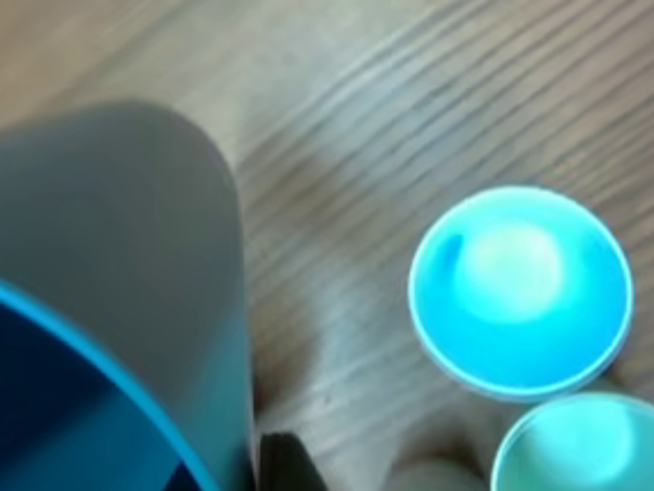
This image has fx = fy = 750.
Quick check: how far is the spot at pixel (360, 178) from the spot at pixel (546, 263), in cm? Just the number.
9.5
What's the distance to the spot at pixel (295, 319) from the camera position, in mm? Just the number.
385
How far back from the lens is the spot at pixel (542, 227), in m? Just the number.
0.352
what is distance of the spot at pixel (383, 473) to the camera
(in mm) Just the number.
383
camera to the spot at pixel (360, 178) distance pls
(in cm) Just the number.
37.5
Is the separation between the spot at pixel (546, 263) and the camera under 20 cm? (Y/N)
N
